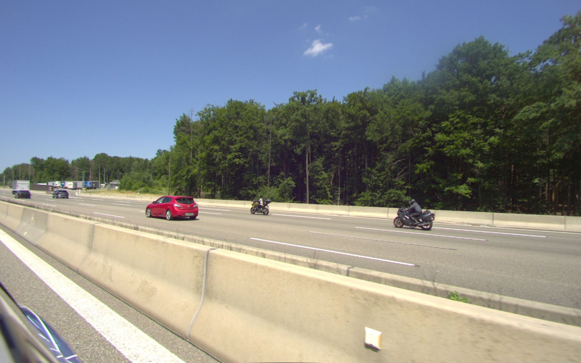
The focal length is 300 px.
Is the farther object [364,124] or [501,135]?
[364,124]

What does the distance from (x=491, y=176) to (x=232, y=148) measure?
2249 inches

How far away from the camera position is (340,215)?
2690 cm

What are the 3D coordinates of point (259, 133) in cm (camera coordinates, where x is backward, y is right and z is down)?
(-7266, -642, -1103)

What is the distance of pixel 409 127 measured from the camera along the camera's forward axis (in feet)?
151

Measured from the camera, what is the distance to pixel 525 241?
12.6 meters

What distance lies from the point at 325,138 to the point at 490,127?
41123 mm

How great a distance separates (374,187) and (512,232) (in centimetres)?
4247

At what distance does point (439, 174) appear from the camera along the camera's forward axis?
4407 centimetres

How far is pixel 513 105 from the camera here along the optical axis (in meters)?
37.8

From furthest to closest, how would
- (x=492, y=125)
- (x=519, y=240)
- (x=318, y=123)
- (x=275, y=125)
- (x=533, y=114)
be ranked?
(x=275, y=125), (x=318, y=123), (x=492, y=125), (x=533, y=114), (x=519, y=240)

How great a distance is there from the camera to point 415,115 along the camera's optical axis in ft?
149

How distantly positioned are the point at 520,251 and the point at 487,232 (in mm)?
6887

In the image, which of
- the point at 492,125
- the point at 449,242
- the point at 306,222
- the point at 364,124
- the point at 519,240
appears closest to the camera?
the point at 449,242

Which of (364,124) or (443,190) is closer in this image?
(443,190)

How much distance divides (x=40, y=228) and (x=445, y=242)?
13307 millimetres

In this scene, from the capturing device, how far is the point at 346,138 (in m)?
66.6

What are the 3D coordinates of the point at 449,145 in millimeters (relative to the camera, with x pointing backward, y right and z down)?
(-41200, 22300, -4570)

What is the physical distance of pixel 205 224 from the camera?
655 inches

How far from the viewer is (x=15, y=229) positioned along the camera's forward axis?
9719 millimetres

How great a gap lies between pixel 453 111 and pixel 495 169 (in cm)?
1003

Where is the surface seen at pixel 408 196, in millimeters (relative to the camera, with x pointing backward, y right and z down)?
(-51588, 20869, 2691)

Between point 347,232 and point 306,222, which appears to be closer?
point 347,232
